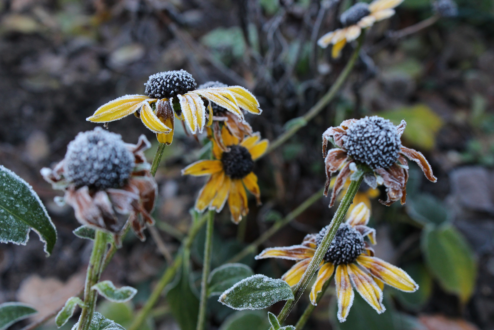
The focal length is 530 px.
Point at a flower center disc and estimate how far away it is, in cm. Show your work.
Position in the image: (343, 245)
Opposite edges: (317, 245), (363, 239)
Apparent size = sqrt((363 - 317)^2 + (245 - 239)^2) = 46 px
Physical size: about 1.5 cm
Distance = focal length * physical size / apparent size = 530 * 1.5 / 46 = 17.3 cm
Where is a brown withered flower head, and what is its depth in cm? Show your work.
Position in the image: (106, 181)
Opposite edges: (68, 145), (152, 224)
Apparent size = sqrt((152 - 68)^2 + (224 - 145)^2) = 115 px
Physical size: about 3.0 cm
Distance = focal length * physical size / apparent size = 530 * 3.0 / 115 = 13.8 cm
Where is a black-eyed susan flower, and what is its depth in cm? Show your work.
Position in the image: (175, 104)
Opposite edges: (86, 119), (255, 98)
Apparent size = sqrt((255 - 86)^2 + (119 - 98)^2) = 170 px
Physical size: about 5.2 cm
Distance = focal length * physical size / apparent size = 530 * 5.2 / 170 = 16.2 cm
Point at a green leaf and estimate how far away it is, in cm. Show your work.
Position in the image: (449, 259)
Opposite edges: (431, 225), (469, 297)
Apparent size = sqrt((469 - 431)^2 + (297 - 225)^2) = 81 px
Physical size: about 4.6 cm
Distance = focal length * physical size / apparent size = 530 * 4.6 / 81 = 30.1 cm
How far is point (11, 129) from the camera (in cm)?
39.5
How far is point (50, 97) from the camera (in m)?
0.406
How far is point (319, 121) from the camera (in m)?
0.310
